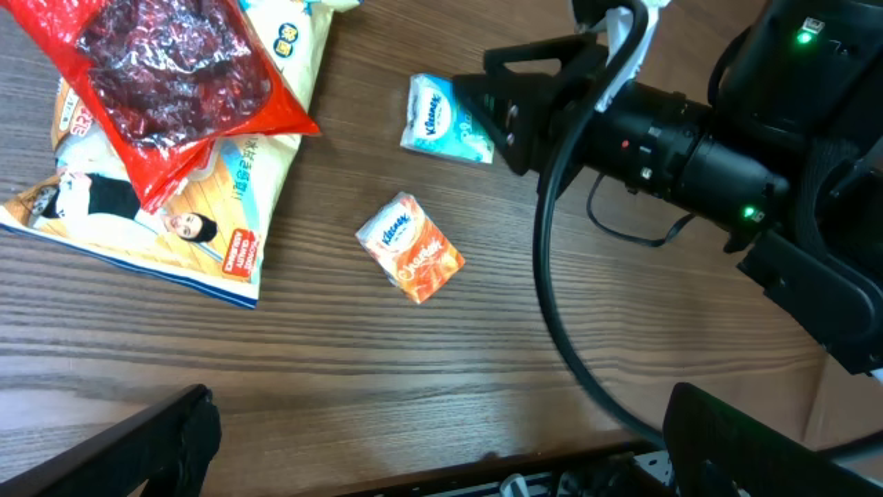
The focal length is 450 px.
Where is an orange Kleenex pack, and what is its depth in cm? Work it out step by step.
Position in the image: (400, 236)
Opposite edges: (380, 211), (441, 286)
Size in pixels = √((441 − 380)² + (286 − 211)²) = 97 px
Physical size ≈ 7.4 cm
Depth = focal length × physical size ÷ size in pixels = 450 × 7.4 ÷ 97 = 34.3 cm
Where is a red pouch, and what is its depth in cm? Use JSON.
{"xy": [163, 64], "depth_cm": 22.2}
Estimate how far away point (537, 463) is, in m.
0.48
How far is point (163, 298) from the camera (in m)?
0.29
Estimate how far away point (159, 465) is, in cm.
7.7
